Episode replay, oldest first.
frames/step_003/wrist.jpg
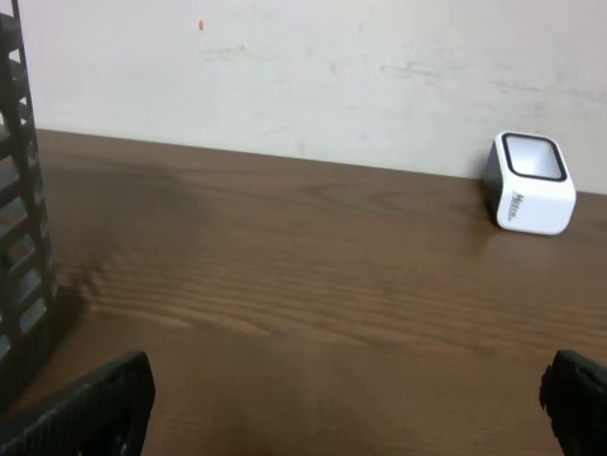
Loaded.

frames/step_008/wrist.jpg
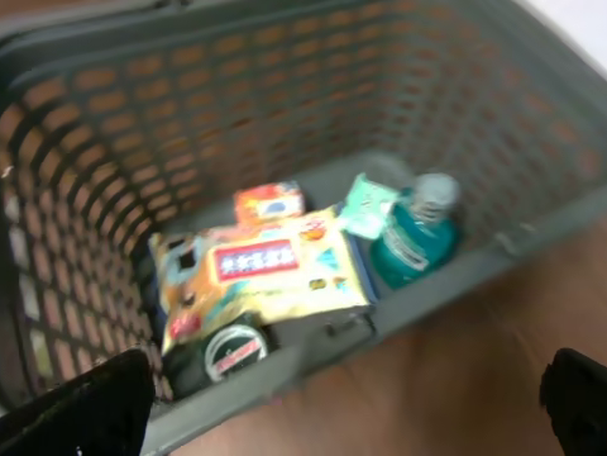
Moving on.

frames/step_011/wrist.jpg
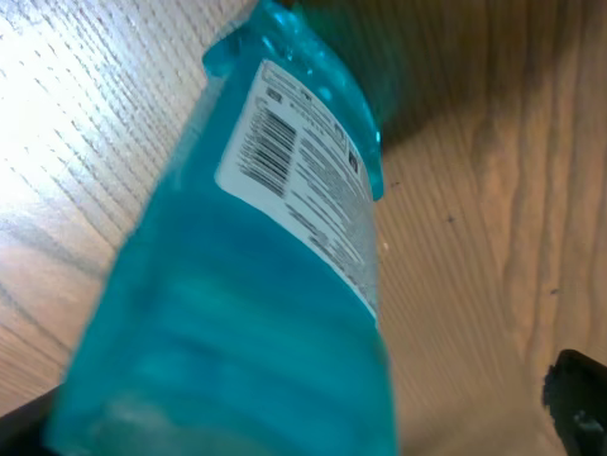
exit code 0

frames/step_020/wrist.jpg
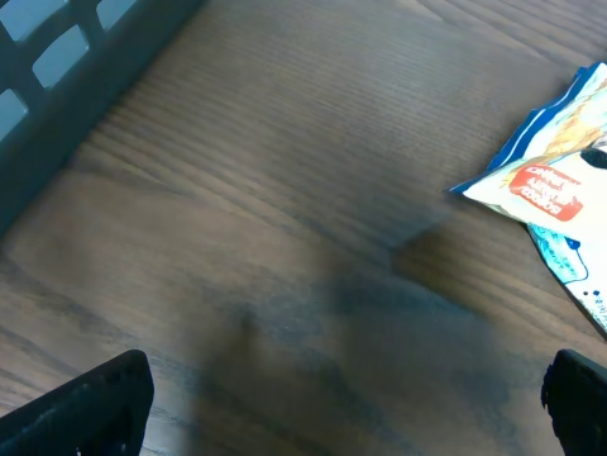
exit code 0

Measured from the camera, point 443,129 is 8.5 in away.
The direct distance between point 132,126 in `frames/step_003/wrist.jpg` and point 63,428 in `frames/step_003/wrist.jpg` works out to 24.0 in.
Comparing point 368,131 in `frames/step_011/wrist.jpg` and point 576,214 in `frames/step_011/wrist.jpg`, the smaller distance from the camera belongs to point 368,131 in `frames/step_011/wrist.jpg`.
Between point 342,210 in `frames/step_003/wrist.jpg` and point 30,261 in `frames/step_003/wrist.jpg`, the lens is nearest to point 30,261 in `frames/step_003/wrist.jpg`.
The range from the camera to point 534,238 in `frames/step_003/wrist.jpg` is 17.9 in.
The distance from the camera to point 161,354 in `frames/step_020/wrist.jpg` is 6.6 in.
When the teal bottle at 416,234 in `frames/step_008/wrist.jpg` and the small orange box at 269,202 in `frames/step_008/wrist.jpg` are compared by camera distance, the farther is the small orange box.
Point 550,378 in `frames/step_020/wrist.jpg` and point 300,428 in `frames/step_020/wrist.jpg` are 4.0 in apart.
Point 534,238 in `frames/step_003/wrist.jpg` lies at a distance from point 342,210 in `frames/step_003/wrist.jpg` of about 9.0 in.
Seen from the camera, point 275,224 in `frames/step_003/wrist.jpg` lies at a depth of 17.6 in.
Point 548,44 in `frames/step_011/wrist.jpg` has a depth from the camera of 5.7 in.
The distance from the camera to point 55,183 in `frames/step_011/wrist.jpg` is 7.3 in.
